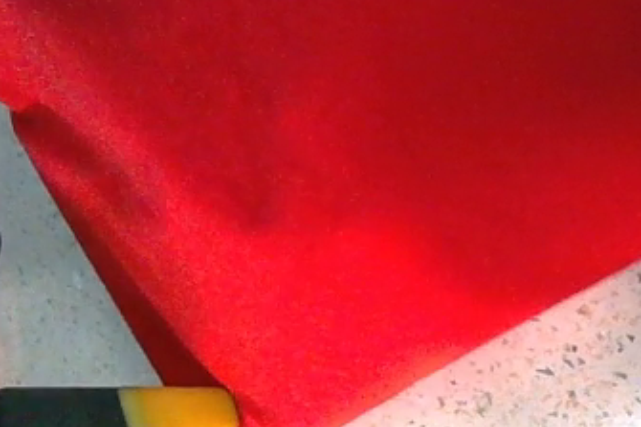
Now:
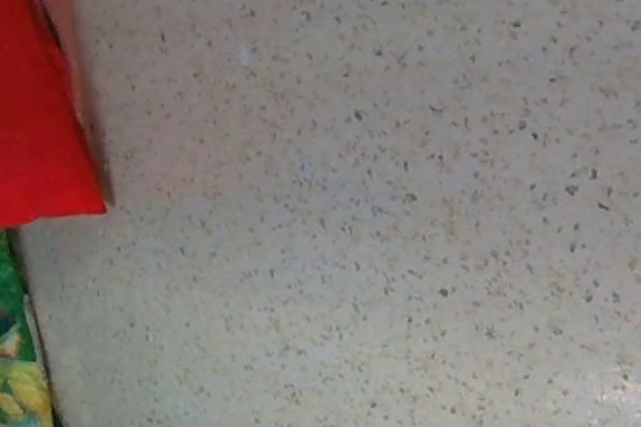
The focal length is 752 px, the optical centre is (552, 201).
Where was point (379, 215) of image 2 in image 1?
hidden
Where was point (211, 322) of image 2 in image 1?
out of view
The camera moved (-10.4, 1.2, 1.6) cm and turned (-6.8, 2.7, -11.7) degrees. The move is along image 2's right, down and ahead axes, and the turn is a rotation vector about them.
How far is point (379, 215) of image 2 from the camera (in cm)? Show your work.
Match in image 1: hidden, so can't triangulate
Depth ≈ 28.7 cm
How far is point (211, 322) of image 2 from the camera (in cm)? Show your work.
Match in image 1: out of view, so can't triangulate
Depth ≈ 37.1 cm
